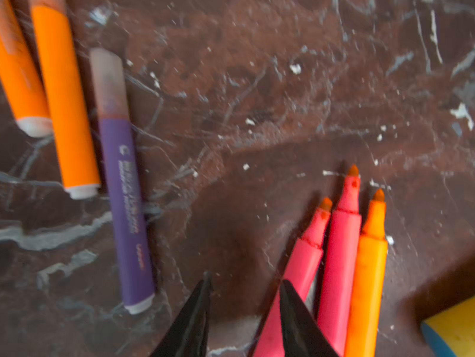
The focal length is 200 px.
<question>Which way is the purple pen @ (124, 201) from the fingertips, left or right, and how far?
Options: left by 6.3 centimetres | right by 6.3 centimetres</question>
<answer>left by 6.3 centimetres</answer>
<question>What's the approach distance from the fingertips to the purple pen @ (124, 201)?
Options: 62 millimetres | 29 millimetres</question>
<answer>29 millimetres</answer>
